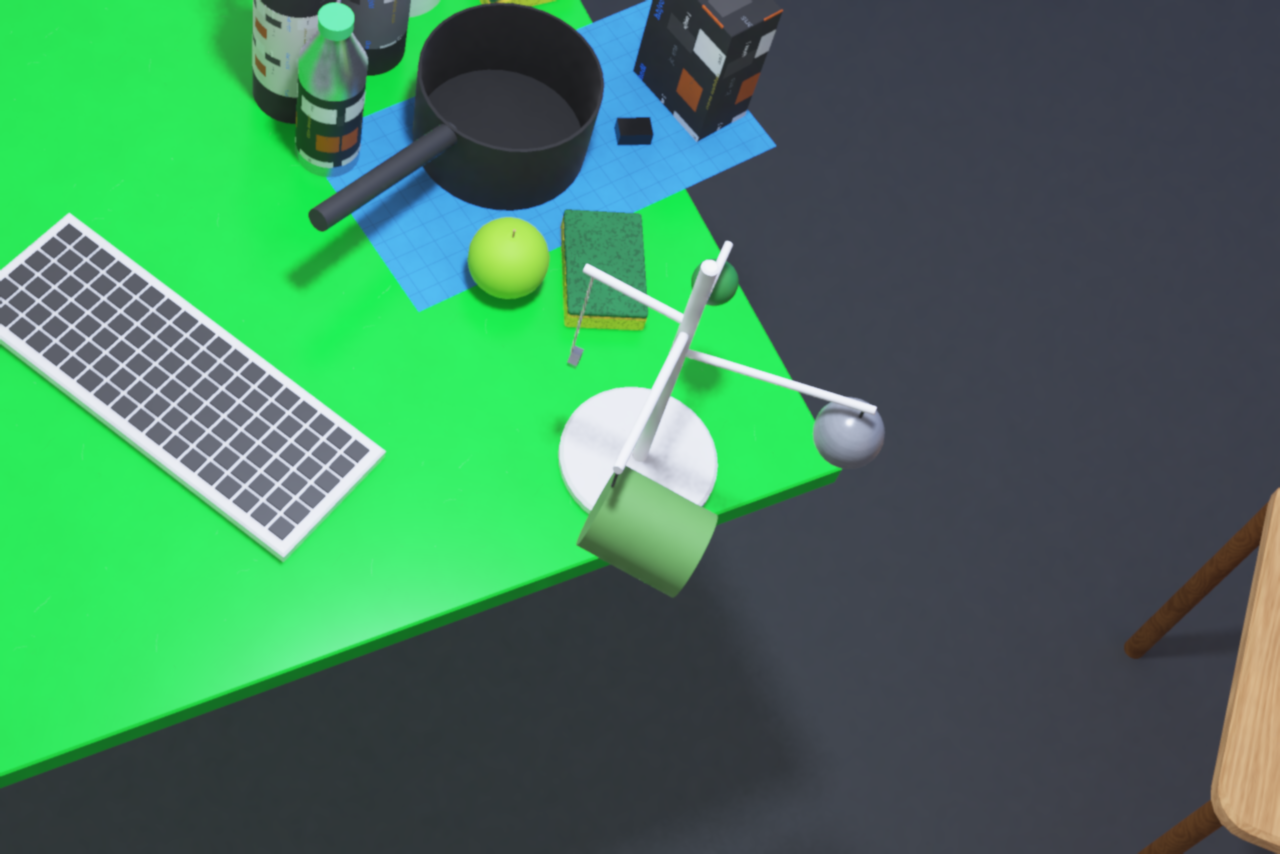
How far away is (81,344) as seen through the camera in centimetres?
165.6

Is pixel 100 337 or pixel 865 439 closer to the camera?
pixel 865 439

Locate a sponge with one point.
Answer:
(610, 254)

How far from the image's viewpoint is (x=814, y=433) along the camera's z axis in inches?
60.75

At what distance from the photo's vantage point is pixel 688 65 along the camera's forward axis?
6.025 ft

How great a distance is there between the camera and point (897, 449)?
265.5 centimetres

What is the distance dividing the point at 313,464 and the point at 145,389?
6.12 inches

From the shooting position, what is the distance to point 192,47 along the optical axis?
1842mm

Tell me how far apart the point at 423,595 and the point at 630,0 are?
155.9 centimetres

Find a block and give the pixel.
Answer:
(633, 131)

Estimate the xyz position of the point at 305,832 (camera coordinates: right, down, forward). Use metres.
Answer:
(-0.387, 0.469, 2.263)

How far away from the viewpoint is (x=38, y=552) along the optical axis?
157.5 cm

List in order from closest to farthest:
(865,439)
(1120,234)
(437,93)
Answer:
(865,439) < (437,93) < (1120,234)

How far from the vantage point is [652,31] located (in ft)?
6.091

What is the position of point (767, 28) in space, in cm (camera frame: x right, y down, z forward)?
(11.7, -36.5, 179.2)

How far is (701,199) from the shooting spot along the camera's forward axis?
279.9cm

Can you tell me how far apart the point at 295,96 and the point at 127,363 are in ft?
1.001

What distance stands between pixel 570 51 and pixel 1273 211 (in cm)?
154.2

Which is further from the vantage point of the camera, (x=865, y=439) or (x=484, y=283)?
(x=484, y=283)
